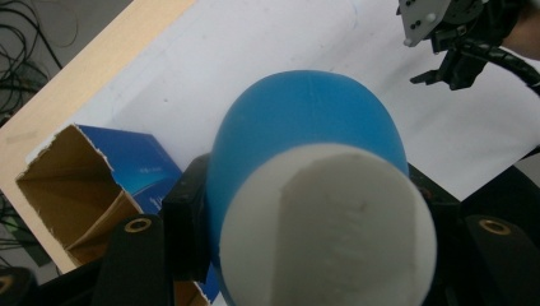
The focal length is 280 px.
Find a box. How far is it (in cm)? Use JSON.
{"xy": [99, 177], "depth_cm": 43.4}
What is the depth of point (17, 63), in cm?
129.5
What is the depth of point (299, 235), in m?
0.055
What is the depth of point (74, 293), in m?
0.064
